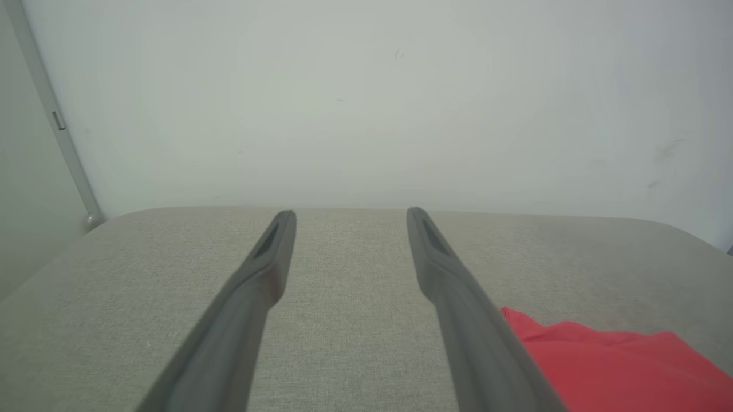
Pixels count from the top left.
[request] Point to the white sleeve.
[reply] This photo doesn't show any white sleeve.
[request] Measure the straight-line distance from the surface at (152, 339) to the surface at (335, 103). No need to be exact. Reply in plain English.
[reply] The direct distance between the surface at (152, 339) and the surface at (335, 103) works out to 47cm.
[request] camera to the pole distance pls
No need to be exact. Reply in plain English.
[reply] The depth at the pole is 52cm.
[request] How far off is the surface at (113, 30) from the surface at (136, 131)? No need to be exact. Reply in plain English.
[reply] The distance separating the surface at (136, 131) and the surface at (113, 30) is roughly 19cm.
